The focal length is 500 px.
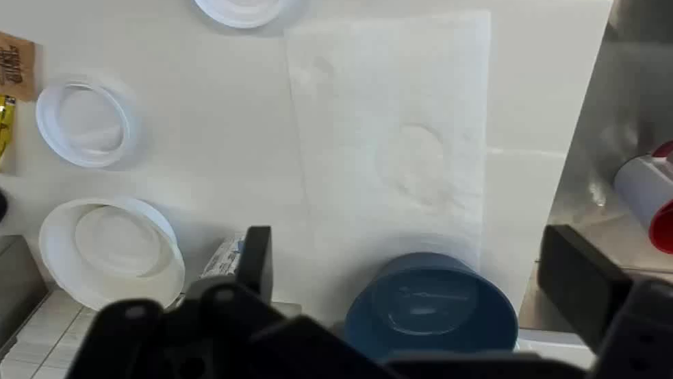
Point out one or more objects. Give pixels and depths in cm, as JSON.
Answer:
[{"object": "brown packet", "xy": [7, 64], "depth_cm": 48.4}]

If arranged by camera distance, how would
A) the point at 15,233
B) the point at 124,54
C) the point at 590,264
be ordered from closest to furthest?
1. the point at 590,264
2. the point at 124,54
3. the point at 15,233

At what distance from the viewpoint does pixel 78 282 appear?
0.55 meters

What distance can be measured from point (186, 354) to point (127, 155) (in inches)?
18.12

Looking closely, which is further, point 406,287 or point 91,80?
point 406,287

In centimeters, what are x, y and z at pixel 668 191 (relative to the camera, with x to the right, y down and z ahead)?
(38.8, 0.2, 60.8)

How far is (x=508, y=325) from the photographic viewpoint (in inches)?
21.47

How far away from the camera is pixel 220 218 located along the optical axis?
558mm

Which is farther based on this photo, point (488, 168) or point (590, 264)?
point (488, 168)

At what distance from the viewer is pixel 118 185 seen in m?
0.54

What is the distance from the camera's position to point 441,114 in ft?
1.57

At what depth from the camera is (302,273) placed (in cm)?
58.6

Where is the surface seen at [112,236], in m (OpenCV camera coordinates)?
(-0.251, 0.052, 0.552)

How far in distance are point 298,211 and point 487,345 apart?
256 mm

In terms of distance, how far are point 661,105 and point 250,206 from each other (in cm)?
51.5

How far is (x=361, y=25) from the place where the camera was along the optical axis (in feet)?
1.46

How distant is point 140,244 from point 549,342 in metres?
0.52

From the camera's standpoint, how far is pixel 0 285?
56.5 cm
